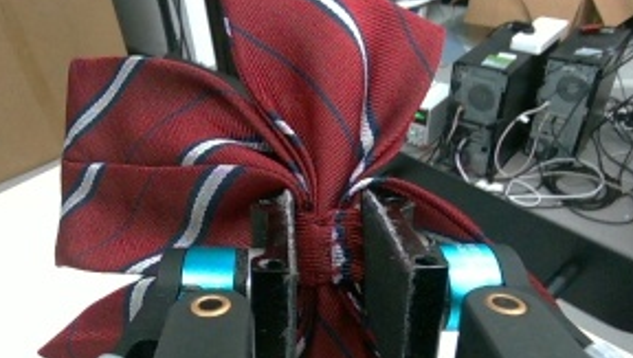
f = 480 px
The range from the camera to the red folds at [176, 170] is 11.0 centimetres.
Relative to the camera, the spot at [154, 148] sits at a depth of 11.6 centimetres.
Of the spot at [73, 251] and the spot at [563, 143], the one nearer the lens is the spot at [73, 251].
